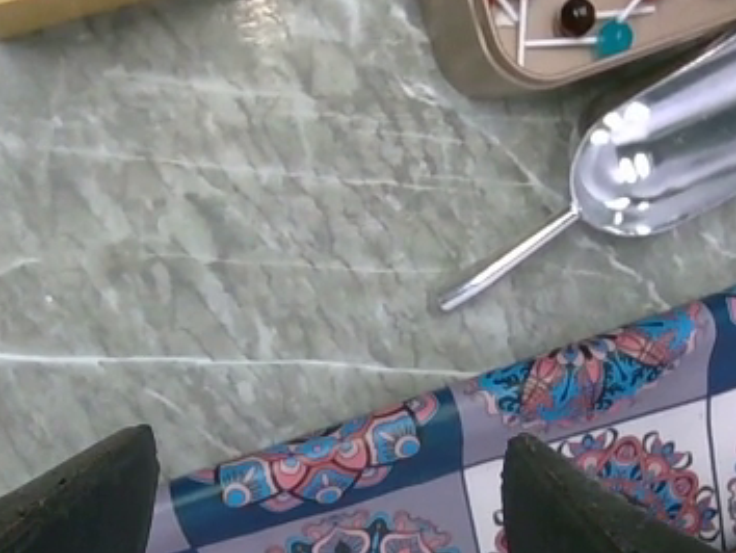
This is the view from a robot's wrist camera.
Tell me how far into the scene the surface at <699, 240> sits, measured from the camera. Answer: 35.4 centimetres
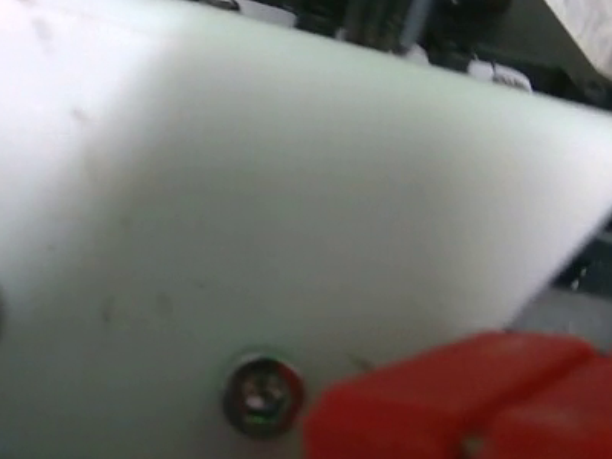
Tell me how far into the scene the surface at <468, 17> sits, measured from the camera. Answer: 10.0 centimetres
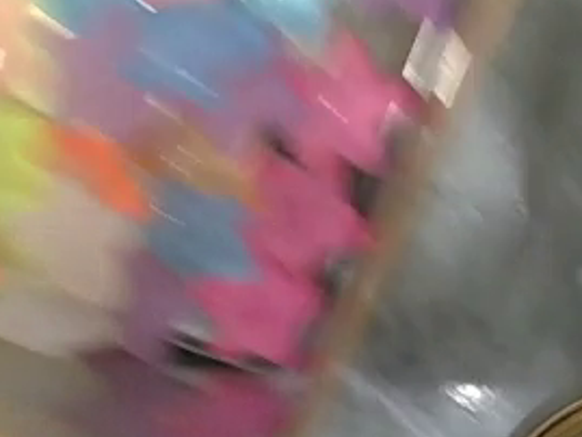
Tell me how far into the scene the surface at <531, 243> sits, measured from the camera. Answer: 15.1 centimetres
